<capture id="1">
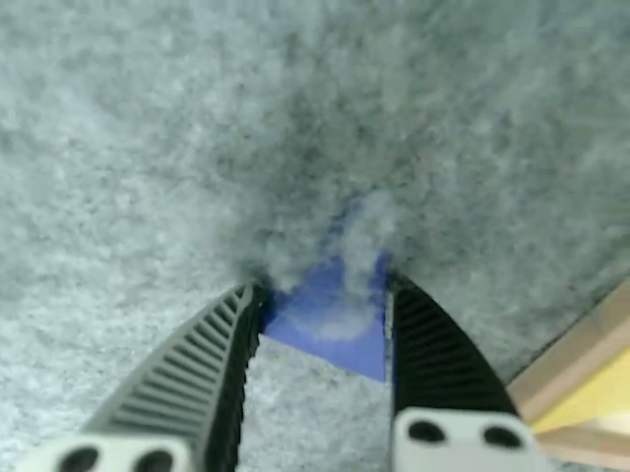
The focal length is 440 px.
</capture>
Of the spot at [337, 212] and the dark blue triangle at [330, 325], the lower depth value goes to the spot at [337, 212].
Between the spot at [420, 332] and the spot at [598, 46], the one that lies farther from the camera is the spot at [420, 332].
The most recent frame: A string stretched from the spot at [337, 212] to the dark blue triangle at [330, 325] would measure 3.8 centimetres.
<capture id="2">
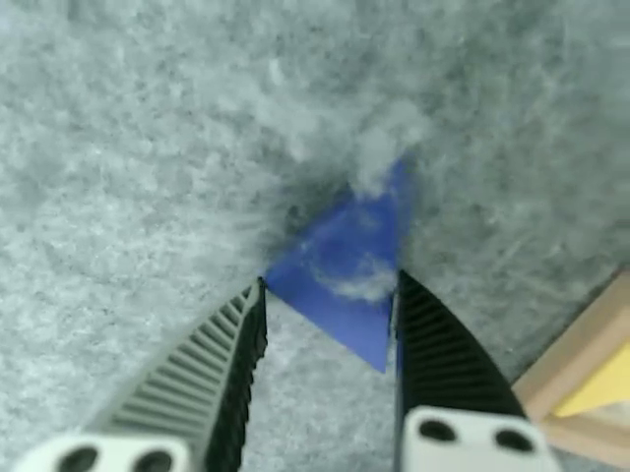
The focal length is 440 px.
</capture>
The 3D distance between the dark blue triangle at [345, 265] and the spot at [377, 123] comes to 3.7 centimetres.
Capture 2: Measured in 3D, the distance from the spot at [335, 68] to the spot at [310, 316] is 6.3 centimetres.
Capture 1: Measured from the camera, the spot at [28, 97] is 8.2 centimetres away.
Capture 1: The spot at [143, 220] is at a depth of 10.0 centimetres.
